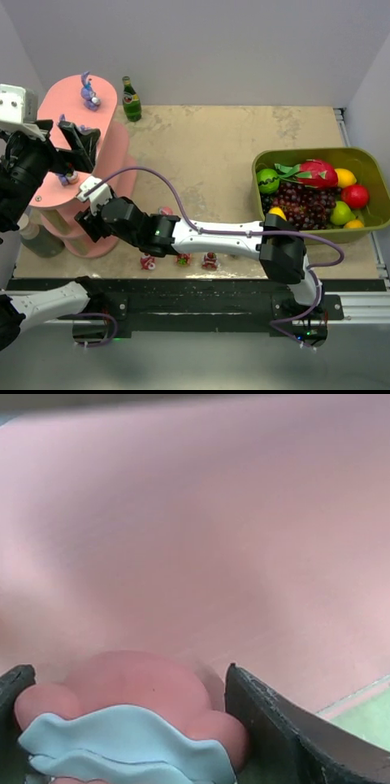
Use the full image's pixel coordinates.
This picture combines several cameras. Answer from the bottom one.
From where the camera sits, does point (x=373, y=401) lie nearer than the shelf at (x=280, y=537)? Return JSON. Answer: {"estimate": false}
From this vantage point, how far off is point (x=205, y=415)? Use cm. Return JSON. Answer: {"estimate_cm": 21.8}
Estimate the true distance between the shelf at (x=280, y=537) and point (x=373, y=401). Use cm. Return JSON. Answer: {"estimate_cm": 8.8}
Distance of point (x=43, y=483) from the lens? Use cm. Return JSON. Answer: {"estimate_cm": 19.6}
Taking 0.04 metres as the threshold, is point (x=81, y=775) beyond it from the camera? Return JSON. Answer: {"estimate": true}
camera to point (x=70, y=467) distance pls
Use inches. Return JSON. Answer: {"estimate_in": 7.9}
